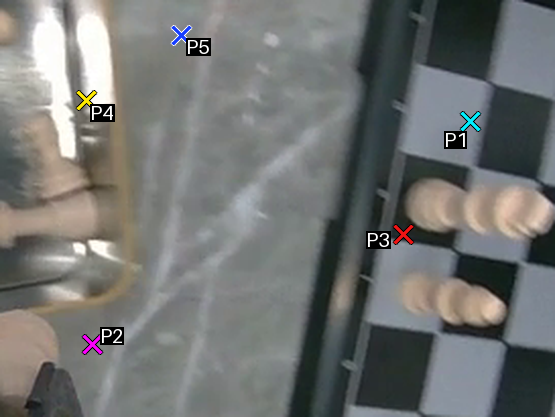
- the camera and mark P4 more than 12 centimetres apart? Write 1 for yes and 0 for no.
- 1
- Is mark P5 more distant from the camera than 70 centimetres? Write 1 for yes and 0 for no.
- 0
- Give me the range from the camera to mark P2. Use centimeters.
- approximately 30.3 centimetres
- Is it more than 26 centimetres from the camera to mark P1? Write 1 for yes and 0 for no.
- 1
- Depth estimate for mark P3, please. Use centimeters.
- approximately 34.2 centimetres
